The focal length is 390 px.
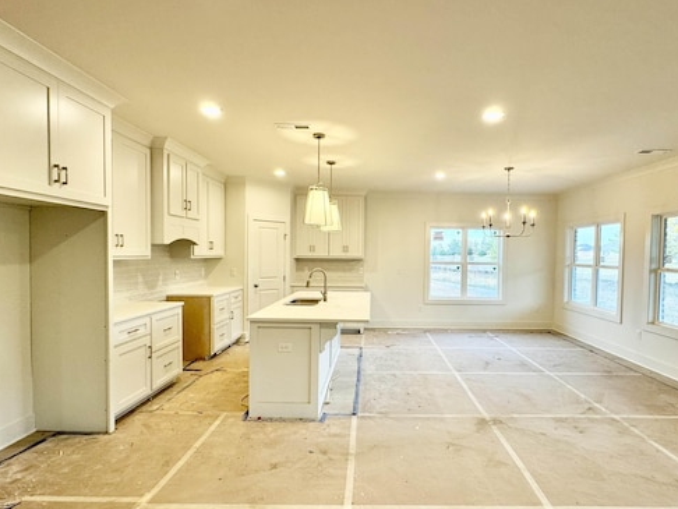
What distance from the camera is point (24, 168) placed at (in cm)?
242

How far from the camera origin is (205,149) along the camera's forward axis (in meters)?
4.68

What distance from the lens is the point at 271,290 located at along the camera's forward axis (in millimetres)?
6515

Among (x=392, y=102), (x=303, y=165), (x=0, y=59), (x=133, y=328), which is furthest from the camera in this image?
(x=303, y=165)

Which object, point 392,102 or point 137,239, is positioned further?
point 137,239

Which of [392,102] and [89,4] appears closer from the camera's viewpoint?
[89,4]

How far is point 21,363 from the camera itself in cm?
308

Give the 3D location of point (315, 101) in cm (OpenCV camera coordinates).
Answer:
(-15, -113, 299)

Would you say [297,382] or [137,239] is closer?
[297,382]

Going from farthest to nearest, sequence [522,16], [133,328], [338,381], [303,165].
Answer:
1. [303,165]
2. [338,381]
3. [133,328]
4. [522,16]

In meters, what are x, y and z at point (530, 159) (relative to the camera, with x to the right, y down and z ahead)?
(2.26, -1.11, 4.46)

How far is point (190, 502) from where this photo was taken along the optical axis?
7.37 ft

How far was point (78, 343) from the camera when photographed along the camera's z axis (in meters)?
3.11

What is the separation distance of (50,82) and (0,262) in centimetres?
128

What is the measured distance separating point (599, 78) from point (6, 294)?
423cm

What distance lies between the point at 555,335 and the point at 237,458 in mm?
5868

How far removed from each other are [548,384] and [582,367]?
37.6 inches

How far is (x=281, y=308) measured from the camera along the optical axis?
3.73 meters

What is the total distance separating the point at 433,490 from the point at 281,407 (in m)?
1.47

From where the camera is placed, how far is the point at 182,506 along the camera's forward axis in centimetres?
221

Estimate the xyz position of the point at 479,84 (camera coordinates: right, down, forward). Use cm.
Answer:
(94, -112, 256)

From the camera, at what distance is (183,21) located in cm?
205

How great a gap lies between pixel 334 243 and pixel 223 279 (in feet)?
6.51
